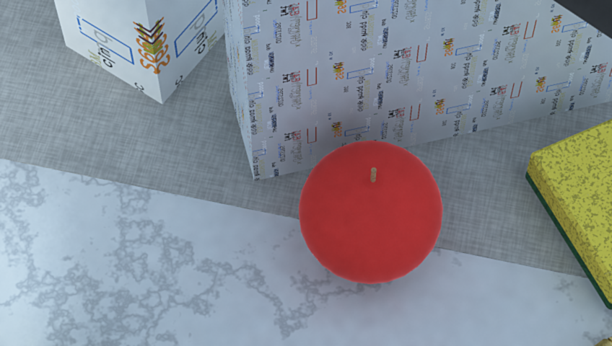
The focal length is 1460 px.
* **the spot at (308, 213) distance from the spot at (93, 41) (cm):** 16.8
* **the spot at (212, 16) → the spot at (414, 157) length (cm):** 15.1
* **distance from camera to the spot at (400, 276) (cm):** 72.5
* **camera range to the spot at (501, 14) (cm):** 69.8
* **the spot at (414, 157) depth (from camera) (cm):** 72.3
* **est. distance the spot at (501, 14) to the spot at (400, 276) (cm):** 13.8
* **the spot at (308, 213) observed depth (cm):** 71.4
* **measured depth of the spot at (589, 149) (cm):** 75.9
